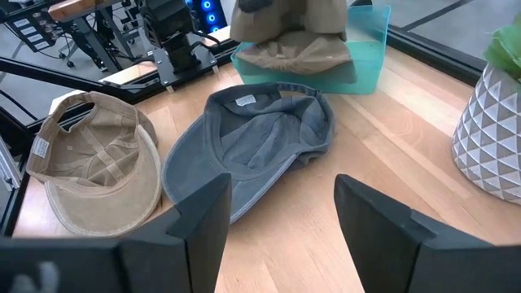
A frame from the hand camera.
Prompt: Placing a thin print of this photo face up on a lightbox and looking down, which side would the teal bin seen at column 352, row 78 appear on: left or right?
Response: right

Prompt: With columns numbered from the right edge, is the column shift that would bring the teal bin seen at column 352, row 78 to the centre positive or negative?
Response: positive

